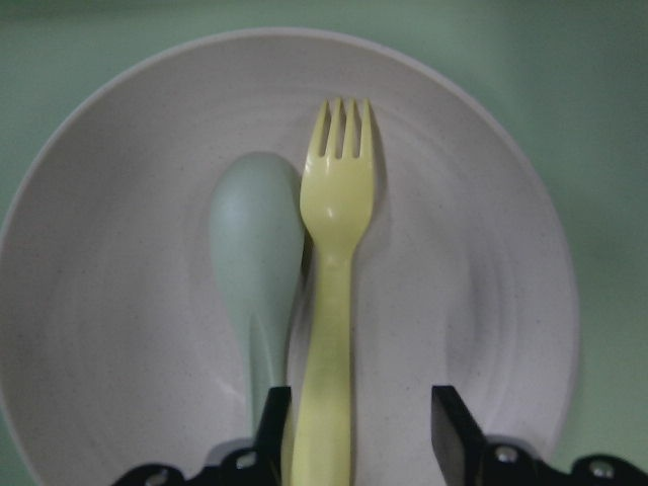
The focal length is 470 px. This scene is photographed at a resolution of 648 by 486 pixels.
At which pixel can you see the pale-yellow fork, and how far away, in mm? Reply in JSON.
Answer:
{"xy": [338, 203], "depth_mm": 165}

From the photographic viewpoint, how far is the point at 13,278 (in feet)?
0.525

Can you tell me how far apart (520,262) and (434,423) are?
0.215 ft

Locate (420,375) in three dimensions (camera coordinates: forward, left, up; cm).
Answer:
(18.0, -3.7, -5.0)

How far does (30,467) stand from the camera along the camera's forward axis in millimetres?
159

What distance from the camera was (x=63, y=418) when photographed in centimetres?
17.1

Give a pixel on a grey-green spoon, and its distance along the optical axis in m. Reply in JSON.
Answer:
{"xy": [254, 233], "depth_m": 0.168}

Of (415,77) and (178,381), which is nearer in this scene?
(415,77)

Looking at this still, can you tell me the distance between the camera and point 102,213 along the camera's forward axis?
0.585 ft

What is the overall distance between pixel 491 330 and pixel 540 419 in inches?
1.35

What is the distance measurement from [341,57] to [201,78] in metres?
0.048

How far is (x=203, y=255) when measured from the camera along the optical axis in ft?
0.598

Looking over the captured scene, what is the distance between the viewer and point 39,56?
18.3 centimetres

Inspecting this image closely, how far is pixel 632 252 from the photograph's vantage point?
0.177 metres

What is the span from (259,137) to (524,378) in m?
0.131

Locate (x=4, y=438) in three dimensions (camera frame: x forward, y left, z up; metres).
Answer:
(0.188, 0.129, -0.078)

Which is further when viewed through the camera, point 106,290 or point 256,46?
point 106,290

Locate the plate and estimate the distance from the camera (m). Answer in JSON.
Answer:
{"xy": [122, 252], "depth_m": 0.182}

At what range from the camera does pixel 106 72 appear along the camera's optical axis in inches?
7.19
